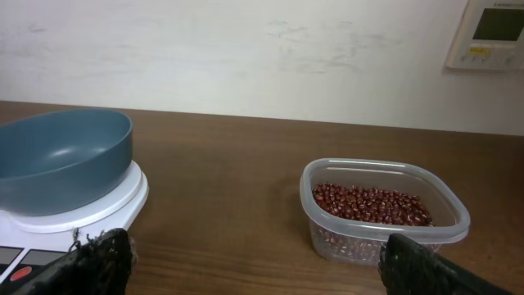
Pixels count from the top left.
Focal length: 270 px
To line the gripper up with the scale at (35,236), it needs to move 236 mm to the left.
To center on the bowl at (66,148), the arm must translate left.
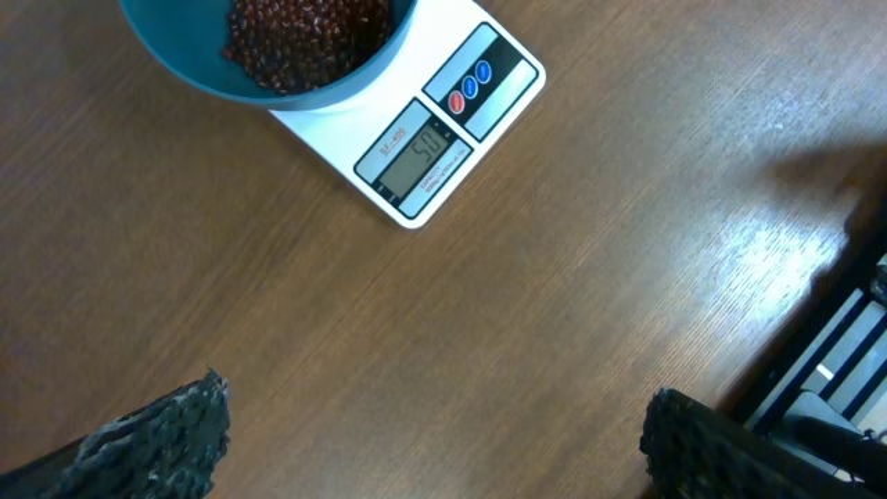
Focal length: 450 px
To line the gripper up with the scale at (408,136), it needs to move 26 mm to the left.
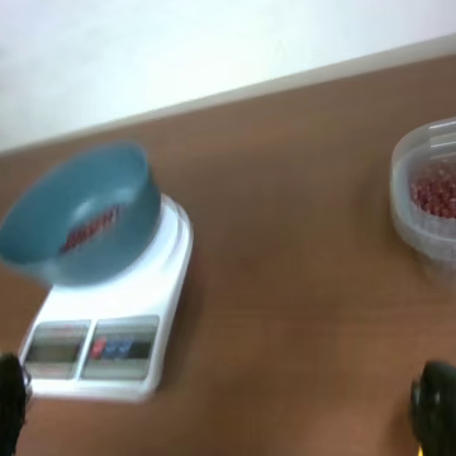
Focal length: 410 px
To line the gripper up with the scale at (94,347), it needs to move 118 mm to the left.
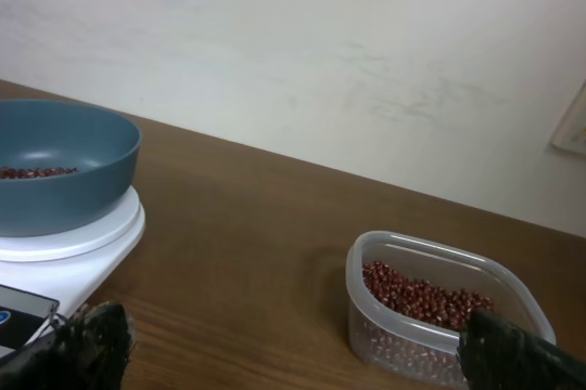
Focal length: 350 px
To line the gripper up with the scale at (24,275), it needs to move 211 mm to the left.
